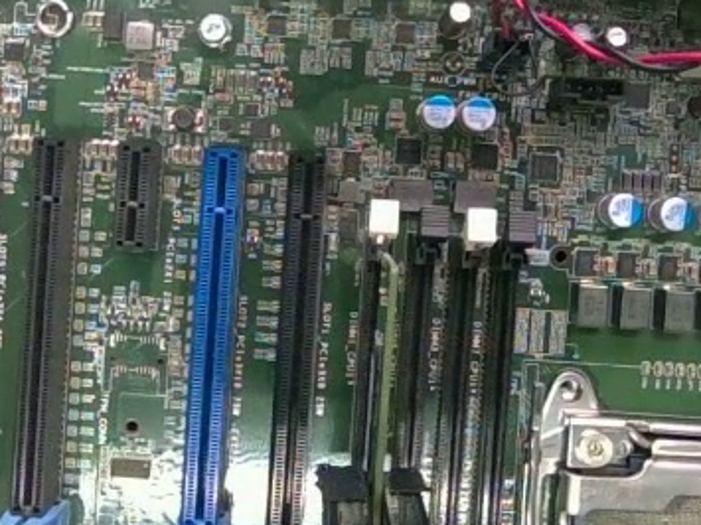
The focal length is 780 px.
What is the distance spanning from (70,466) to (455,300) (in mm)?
105

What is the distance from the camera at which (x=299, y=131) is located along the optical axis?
19.2 centimetres

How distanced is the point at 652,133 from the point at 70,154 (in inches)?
5.70

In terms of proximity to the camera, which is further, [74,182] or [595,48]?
[74,182]

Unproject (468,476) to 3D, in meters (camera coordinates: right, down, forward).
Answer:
(0.029, 0.053, 0.197)

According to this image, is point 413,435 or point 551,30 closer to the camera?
point 551,30

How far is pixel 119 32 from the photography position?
190 millimetres

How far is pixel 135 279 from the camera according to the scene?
194 mm

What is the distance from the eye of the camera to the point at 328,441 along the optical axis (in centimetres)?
19.7

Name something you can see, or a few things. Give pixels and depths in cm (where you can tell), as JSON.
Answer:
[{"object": "CPU socket", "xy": [690, 502], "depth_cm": 19.6}, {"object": "ram", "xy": [382, 413]}]

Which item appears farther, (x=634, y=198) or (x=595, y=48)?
(x=634, y=198)

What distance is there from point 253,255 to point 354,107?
0.045 metres

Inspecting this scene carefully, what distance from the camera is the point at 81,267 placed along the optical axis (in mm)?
194

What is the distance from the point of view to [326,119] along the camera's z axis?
19.2 cm

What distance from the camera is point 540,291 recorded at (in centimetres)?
19.5

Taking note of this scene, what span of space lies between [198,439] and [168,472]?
0.58 inches

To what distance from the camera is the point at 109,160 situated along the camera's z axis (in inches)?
7.56

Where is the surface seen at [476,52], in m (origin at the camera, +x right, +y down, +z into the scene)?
(0.031, -0.053, 0.191)
